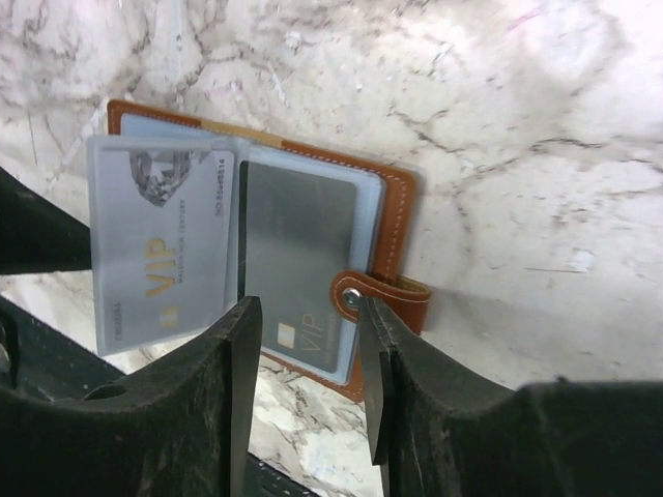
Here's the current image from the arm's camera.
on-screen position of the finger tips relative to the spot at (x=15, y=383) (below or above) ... above
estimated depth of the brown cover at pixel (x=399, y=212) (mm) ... 165
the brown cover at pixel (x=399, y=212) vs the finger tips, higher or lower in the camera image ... higher
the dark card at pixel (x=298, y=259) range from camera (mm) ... 189
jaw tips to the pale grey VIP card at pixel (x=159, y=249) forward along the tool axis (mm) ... 37
